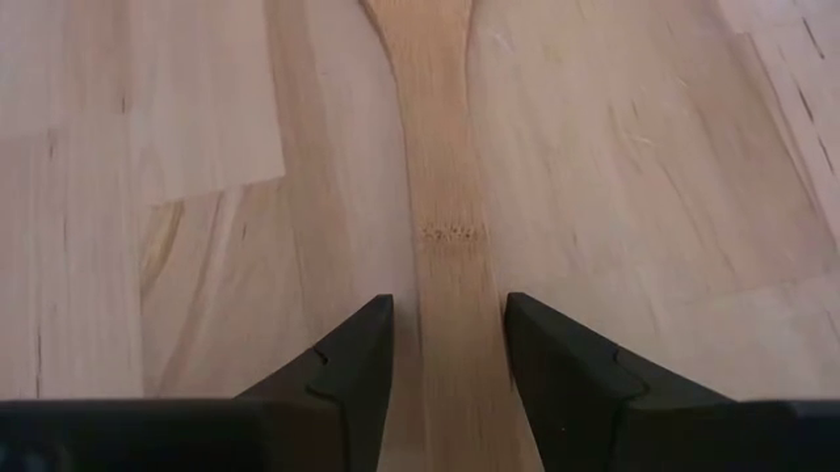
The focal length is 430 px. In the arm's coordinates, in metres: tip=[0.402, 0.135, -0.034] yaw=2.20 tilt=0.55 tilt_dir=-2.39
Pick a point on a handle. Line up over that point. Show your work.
Handle: pixel (446, 236)
Where the gripper would land: (457, 310)
Error right in the image ≈ -0.002 m
Error up in the image ≈ 0.019 m
Image right, in the arm's axes = (cos(yaw), sin(yaw)) = (cos(2.20), sin(2.20)) = (-0.589, 0.808)
Image up, in the arm's axes = (-sin(yaw), cos(yaw)) = (-0.808, -0.589)
Move = error right * image right + error up * image up = -0.002 * (-0.589, 0.808) + 0.019 * (-0.808, -0.589) = (-0.014, -0.013) m
New position = tip + move = (0.402, 0.135) + (-0.014, -0.013) = (0.388, 0.122) m
Length of the move = sqrt((-0.014)^2 + (-0.013)^2) = 0.019 m
Already lined up (within 0.02 m)? 0.019 < 0.02, so yes
